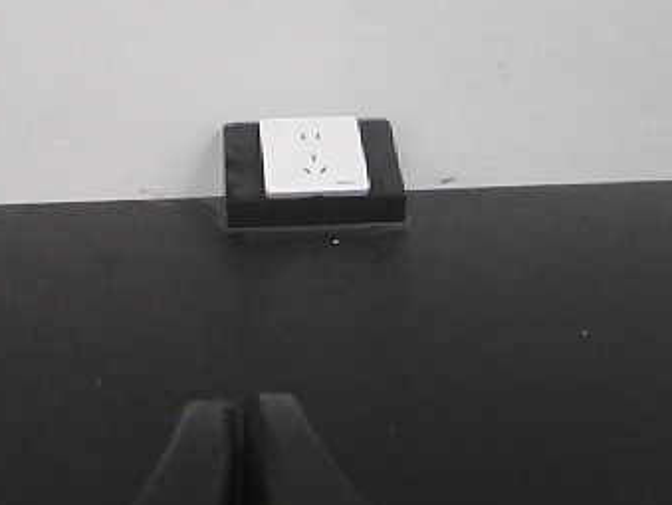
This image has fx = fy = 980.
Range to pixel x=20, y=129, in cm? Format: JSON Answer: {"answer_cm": 83.0}
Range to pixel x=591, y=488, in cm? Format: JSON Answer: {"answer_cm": 46.9}
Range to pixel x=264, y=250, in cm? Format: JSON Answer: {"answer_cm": 74.8}
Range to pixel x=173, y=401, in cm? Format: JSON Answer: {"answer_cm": 53.2}
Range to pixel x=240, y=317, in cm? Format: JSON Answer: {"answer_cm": 63.4}
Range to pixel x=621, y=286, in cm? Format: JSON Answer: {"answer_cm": 69.4}
